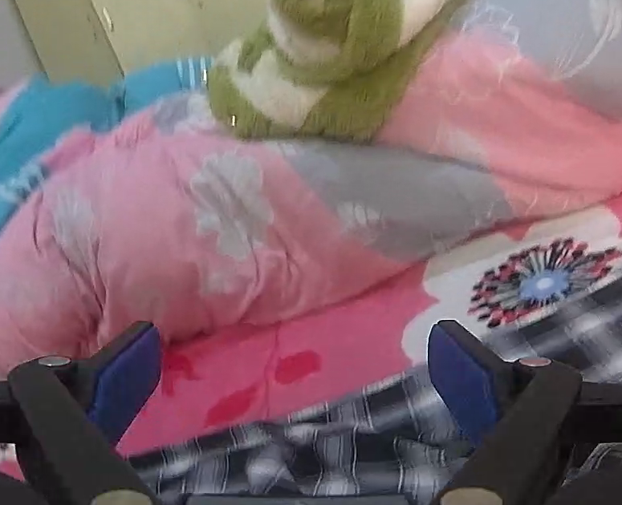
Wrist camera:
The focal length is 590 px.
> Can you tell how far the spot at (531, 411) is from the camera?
I'd say 80mm.
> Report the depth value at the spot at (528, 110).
The spot at (528, 110) sits about 511mm away.
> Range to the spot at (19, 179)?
Close to 752mm.
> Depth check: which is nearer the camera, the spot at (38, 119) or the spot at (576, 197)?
the spot at (576, 197)
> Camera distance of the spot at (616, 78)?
About 482mm.
